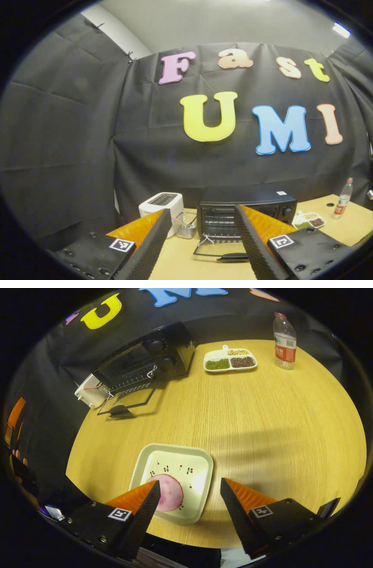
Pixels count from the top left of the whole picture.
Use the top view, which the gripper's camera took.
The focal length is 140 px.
Question: Please report the distance between the lens and the oven located at x=249, y=197. Use millimeters.
Answer: 429

Question: How far from the oven located at x=249, y=197 is the white toaster located at x=161, y=204 in millimeters?
Answer: 341

Question: Is the white toaster located at x=161, y=204 nearer the camera than the spot at x=136, y=217, or is it the reverse?
Answer: white toaster located at x=161, y=204

Question: Please verify whether the lens is less than 500 mm from the spot at x=117, y=173. Return a boolean.
Answer: false

